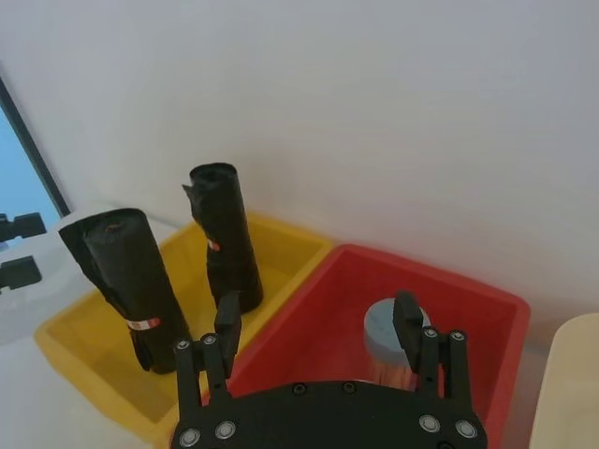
lens-to-point 520,85 distance (inches) = 9.5
point 463,238 depth (inches) = 12.9
point 411,96 compared to point 30,372, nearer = point 411,96
